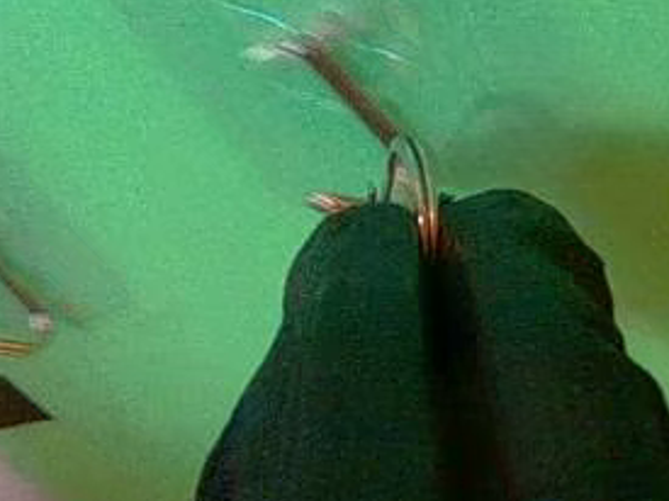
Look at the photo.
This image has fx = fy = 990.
The depth of the point at (648, 44) is 9.2 cm.
From the lens, the point at (602, 346) is about 7.9 cm away.
In camera coordinates, the hook at pixel (341, 76) has a depth of 11.3 cm.
Of the point at (142, 132) and the point at (83, 212), the more remote from the camera is the point at (83, 212).
The z-distance from the camera to the point at (577, 10) is 9.3 cm.
